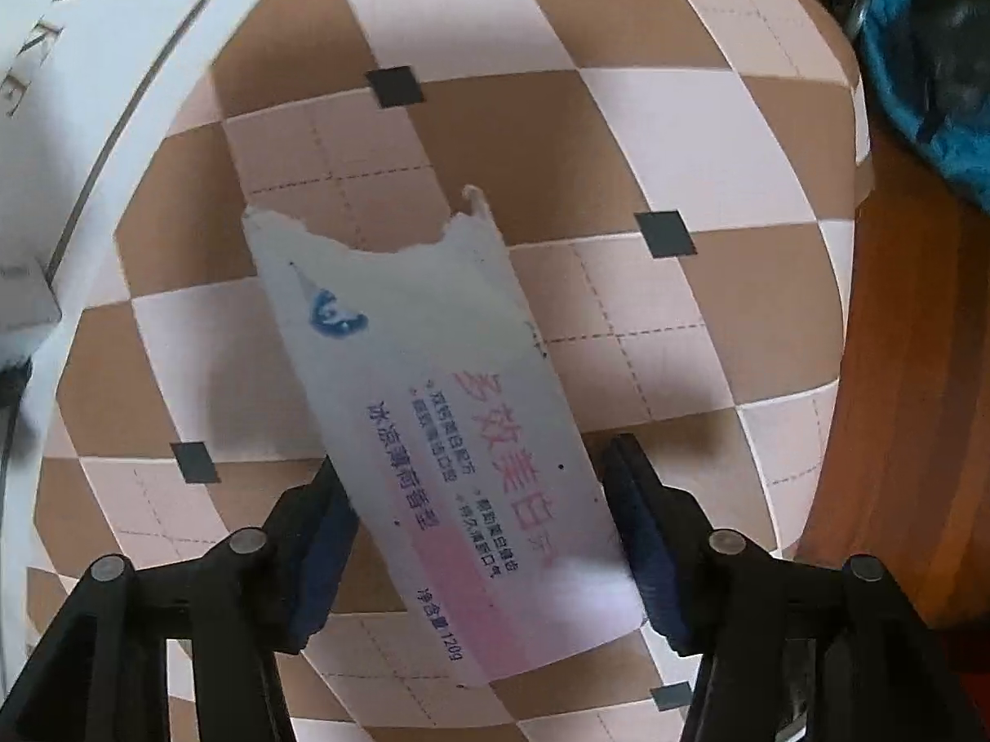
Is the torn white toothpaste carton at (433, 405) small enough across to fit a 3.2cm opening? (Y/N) N
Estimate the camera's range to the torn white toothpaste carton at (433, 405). approximately 9.5cm
